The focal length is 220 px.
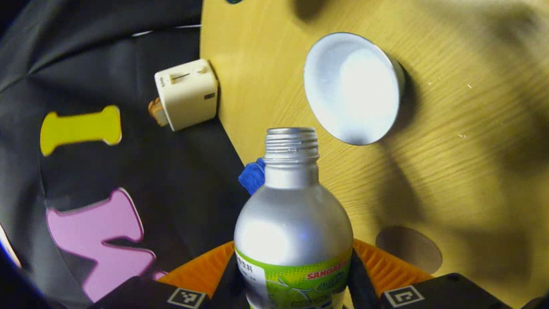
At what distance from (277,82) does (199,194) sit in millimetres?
375

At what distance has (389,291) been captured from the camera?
0.210 feet

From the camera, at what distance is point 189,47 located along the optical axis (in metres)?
0.494

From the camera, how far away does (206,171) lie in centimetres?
53.9

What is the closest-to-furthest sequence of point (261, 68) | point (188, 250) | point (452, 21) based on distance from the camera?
point (452, 21), point (261, 68), point (188, 250)

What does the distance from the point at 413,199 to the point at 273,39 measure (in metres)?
0.257

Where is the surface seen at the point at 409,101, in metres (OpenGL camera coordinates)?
(0.094, 0.042, -0.127)

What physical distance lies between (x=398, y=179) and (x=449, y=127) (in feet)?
0.236

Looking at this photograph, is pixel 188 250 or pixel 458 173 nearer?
pixel 458 173

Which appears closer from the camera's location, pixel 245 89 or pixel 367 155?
pixel 367 155

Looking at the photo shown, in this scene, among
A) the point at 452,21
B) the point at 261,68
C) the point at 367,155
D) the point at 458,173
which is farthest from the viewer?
the point at 261,68

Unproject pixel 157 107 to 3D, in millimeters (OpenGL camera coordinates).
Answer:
(-293, 127, -472)

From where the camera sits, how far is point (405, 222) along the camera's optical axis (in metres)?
0.168

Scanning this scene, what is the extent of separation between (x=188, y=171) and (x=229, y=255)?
1.473ft

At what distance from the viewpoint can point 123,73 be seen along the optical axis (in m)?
0.418

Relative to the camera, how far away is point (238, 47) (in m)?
0.329

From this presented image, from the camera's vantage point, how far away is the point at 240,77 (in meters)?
0.367

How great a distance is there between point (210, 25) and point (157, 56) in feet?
0.549

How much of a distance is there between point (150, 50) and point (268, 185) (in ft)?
1.867

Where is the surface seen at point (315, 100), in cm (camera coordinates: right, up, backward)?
(2.7, 4.2, -14.2)

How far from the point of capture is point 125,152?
0.448 meters

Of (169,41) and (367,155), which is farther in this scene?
(169,41)

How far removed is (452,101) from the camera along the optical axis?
0.319 ft
